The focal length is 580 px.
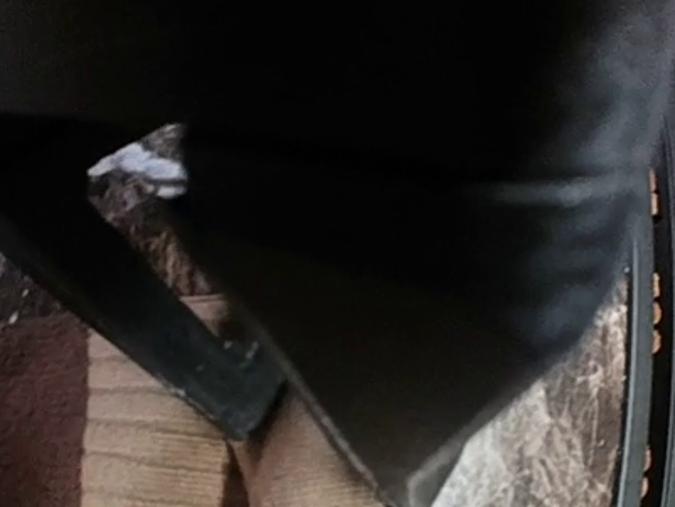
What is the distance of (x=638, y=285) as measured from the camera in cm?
15.0

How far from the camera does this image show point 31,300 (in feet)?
0.365

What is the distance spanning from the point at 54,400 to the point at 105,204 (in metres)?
0.044

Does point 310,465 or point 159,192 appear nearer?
point 310,465

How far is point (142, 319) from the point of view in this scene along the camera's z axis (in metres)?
0.073

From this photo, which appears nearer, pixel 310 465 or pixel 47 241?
pixel 47 241

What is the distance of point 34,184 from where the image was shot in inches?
2.31

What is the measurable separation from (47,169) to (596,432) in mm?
135

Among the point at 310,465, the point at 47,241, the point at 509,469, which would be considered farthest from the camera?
the point at 509,469

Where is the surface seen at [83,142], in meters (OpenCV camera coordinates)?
(-0.030, -0.014, 0.064)

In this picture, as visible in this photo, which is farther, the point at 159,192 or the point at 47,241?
the point at 159,192

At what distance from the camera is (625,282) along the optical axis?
149 millimetres

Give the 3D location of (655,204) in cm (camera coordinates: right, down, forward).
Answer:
(10.0, -1.7, 16.3)

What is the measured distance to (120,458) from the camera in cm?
10.0

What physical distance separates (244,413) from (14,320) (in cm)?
5.7

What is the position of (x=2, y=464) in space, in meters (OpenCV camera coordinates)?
(-0.068, 0.041, 0.098)

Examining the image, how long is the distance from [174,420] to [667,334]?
0.136 meters

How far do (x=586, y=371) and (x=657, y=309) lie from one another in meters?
0.036

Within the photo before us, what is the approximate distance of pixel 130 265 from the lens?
0.071 metres

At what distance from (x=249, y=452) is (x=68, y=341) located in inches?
1.77

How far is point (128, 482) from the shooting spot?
0.098 metres

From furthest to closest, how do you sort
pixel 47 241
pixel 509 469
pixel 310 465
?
pixel 509 469
pixel 310 465
pixel 47 241

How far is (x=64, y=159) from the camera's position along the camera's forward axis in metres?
0.062
